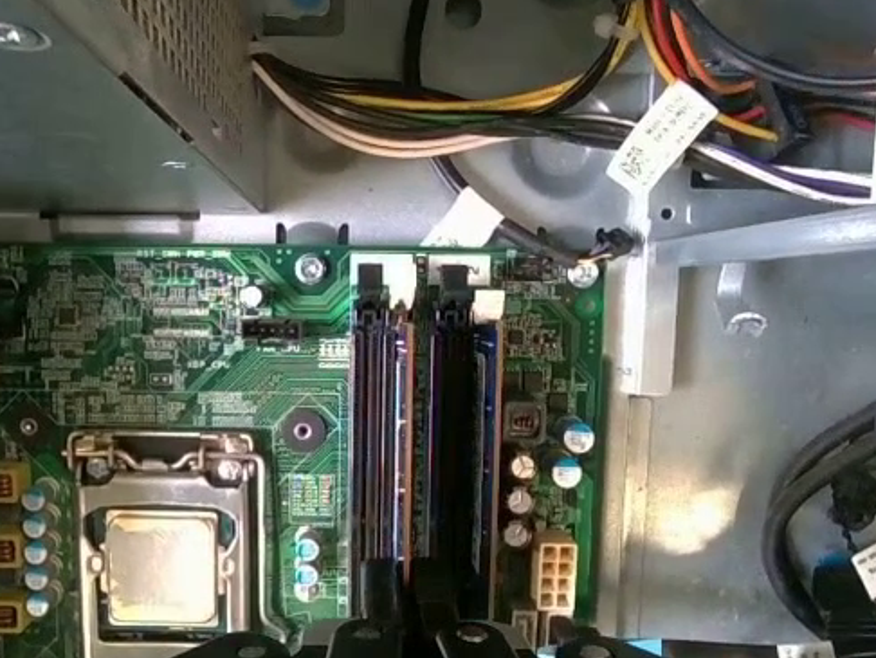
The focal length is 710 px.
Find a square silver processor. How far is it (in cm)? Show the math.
Pixel: (161, 552)
Edges: (162, 511), (162, 626)
Span in pixels = 626 - 511 = 115 px
Actual span ≈ 3.3 cm
Depth = focal length × actual span / span in pixels = 710 × 3.3 / 115 = 20.4 cm
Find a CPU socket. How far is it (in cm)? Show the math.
Pixel: (170, 502)
Edges: (80, 552), (260, 538)
Span in pixels = √((260 - 80)² + (552 - 538)²) = 181 px
Actual span ≈ 4.9 cm
Depth = focal length × actual span / span in pixels = 710 × 4.9 / 181 = 19.2 cm
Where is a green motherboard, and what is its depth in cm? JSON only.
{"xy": [65, 462], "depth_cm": 19.4}
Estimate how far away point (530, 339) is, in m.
0.191
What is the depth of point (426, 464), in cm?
17.0
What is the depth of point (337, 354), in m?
0.191
